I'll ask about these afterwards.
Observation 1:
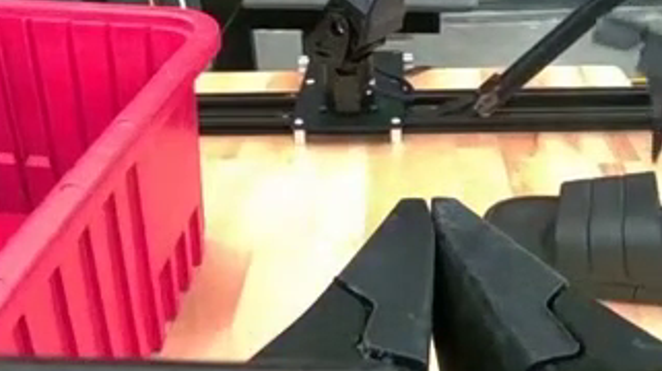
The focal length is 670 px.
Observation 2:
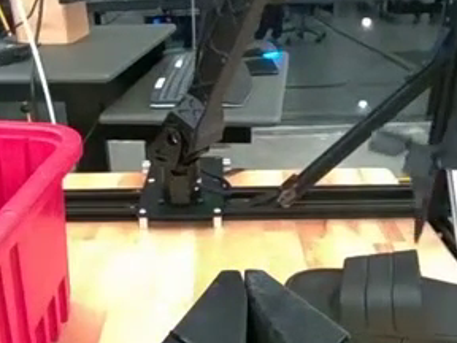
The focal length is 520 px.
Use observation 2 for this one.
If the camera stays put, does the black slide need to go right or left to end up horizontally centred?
Left
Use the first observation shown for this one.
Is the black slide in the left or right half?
Right
